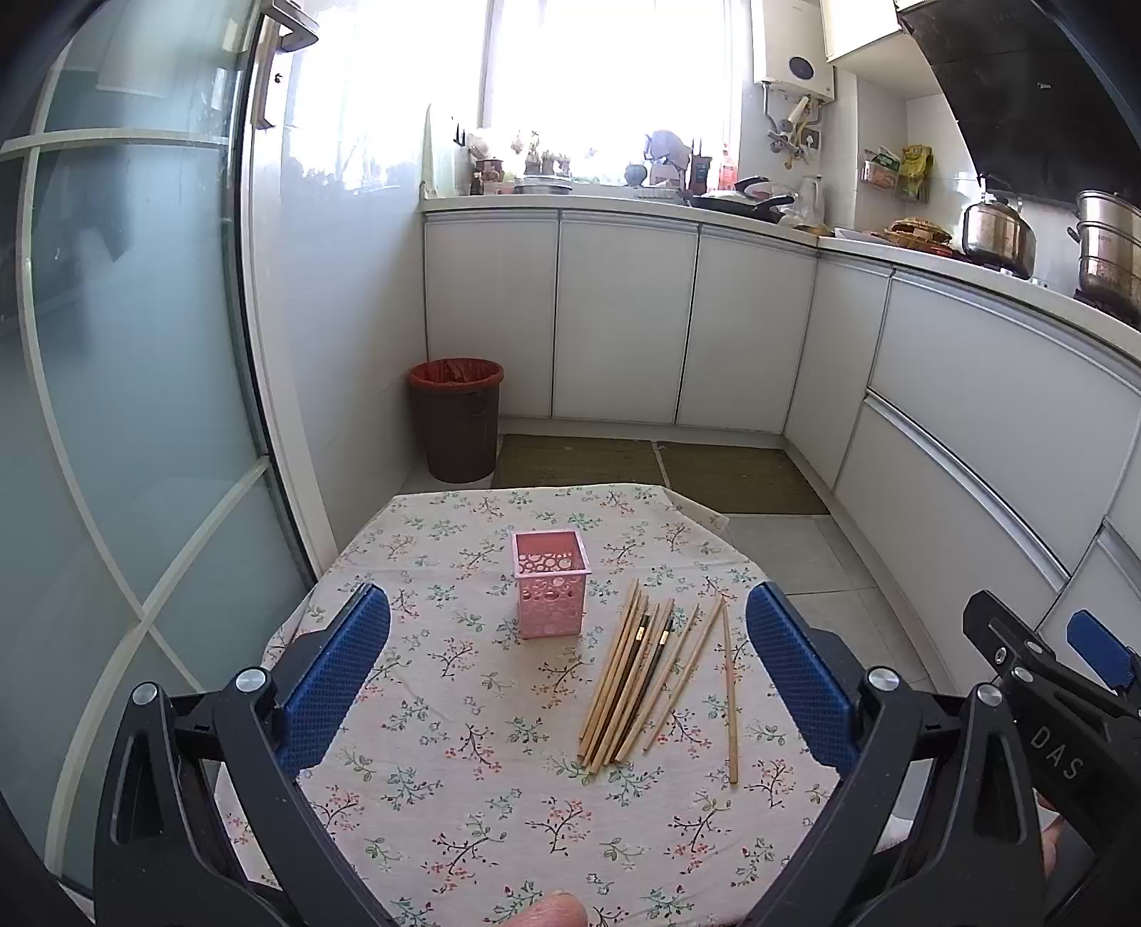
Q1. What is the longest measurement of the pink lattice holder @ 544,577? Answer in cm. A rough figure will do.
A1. 12 cm.

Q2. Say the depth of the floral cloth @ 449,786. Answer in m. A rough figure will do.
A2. 0.30 m.

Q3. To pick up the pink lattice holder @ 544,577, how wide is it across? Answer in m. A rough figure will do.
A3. 0.07 m.

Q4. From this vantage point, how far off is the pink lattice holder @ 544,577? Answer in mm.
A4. 421 mm.

